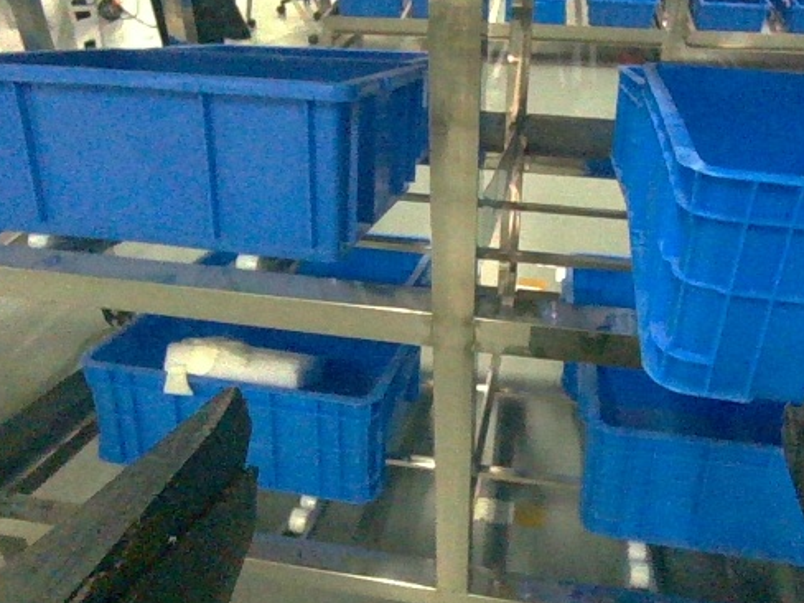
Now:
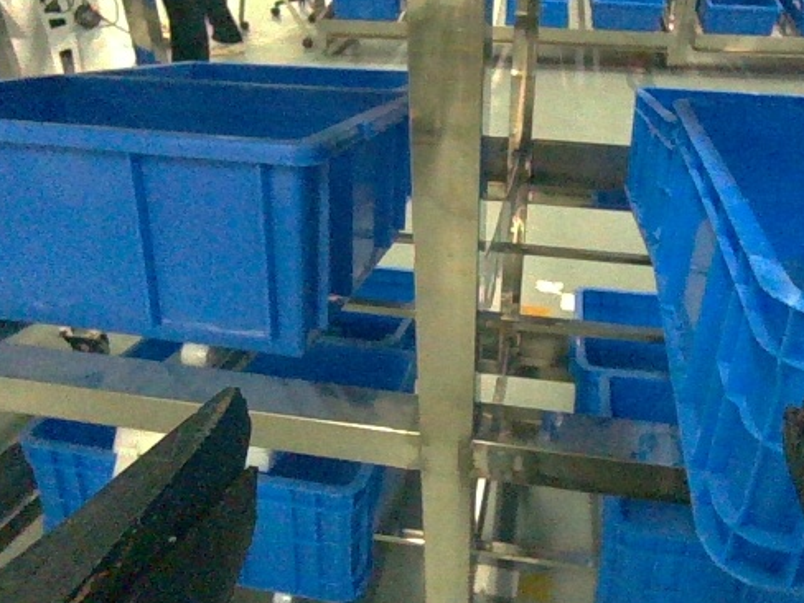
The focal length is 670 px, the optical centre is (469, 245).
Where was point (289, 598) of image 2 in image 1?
[313, 501]
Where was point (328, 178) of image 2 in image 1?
[358, 117]
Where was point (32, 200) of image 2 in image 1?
[118, 134]
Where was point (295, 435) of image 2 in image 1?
[329, 320]
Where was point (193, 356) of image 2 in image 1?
[246, 264]
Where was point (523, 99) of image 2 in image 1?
[518, 82]
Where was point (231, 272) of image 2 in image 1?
[280, 191]
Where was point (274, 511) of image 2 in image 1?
[301, 421]
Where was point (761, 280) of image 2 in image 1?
[679, 155]
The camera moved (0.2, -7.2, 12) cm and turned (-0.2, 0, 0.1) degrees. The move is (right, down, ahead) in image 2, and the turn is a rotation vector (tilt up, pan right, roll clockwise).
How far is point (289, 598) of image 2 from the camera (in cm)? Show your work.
Match in image 1: (313, 501)
Lens distortion: small
With the camera's turn undone = (313, 501) rotated by (0.2, 0, -0.1) degrees = (314, 499)
Shift in y = 499 − 598 = -99 px
Pixels from centre = 499 − 245 = 254 px
Depth = (focal length × move down − pixels from centre × move ahead) ÷ shift = (670 × (-7.2) − 254 × 12) ÷ (-99) = (-4824 − 3048) ÷ (-99) = -7872 ÷ (-99) = 79.5 cm
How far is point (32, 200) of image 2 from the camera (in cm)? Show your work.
Match in image 1: (118, 134)
Lens distortion: small
With the camera's turn undone = (118, 134) rotated by (0.2, 0, -0.1) degrees = (118, 132)
Shift in x = 118 − 32 = 86 px
Pixels from centre = 118 − 469 = -351 px
Depth = (focal length × move right − pixels from centre × move ahead) ÷ shift = (670 × 0.2 − (-351) × 12) ÷ 86 = (134 − (-4212)) ÷ 86 = 4346 ÷ 86 = 50.5 cm
